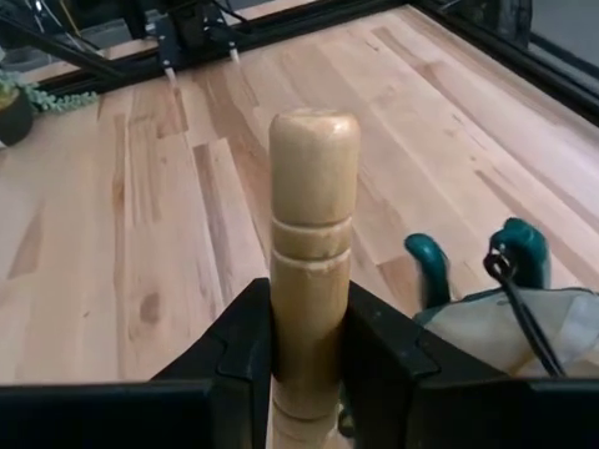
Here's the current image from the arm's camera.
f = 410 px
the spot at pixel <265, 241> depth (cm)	38.5
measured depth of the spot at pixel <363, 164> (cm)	44.1
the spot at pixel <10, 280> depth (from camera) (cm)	39.1
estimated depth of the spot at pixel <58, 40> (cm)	57.4
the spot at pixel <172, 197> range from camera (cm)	44.4
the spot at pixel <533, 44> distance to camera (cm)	216.5
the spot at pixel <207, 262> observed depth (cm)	37.7
